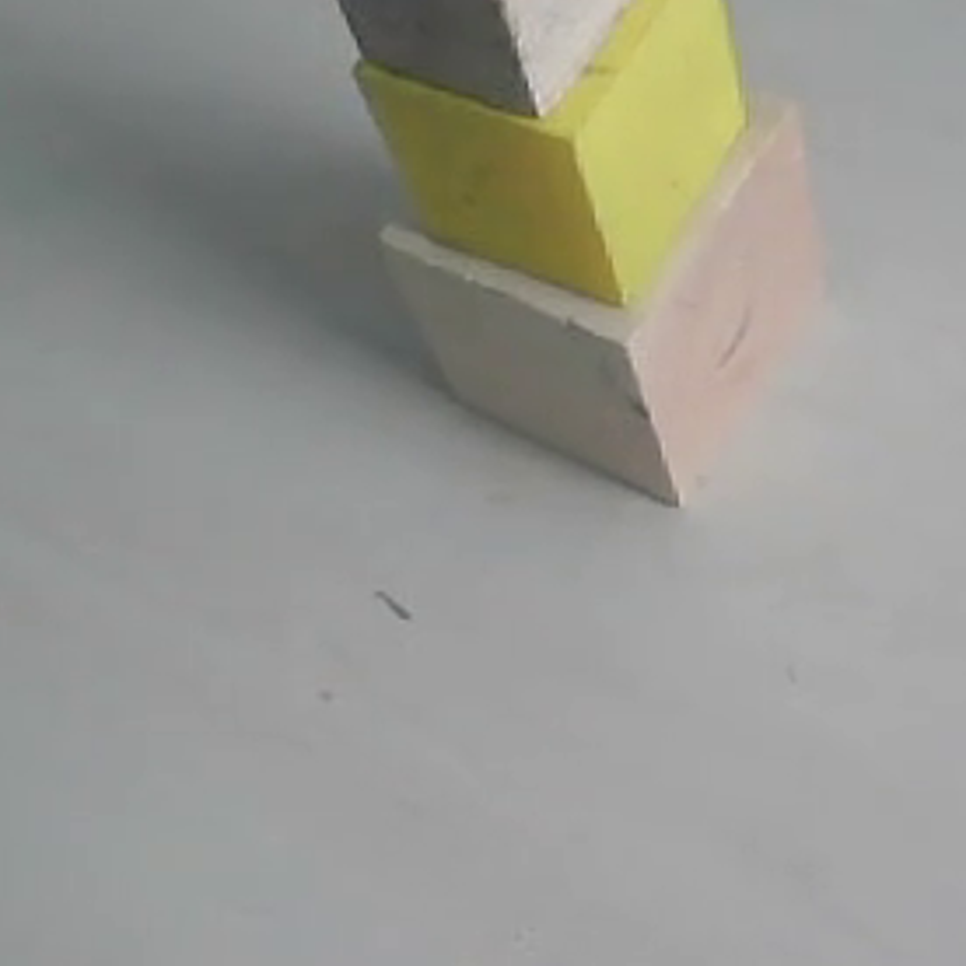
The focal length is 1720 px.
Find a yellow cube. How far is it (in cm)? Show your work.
Pixel: (575, 197)
Opposite edges: (421, 216), (739, 78)
Apparent size = sqrt((739 - 421)^2 + (216 - 78)^2) = 347 px
Actual size: about 8.2 cm
Depth = focal length * actual size / apparent size = 1720 * 8.2 / 347 = 40.6 cm
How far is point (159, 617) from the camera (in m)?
0.51
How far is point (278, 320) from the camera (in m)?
0.55
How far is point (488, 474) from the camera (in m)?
0.50
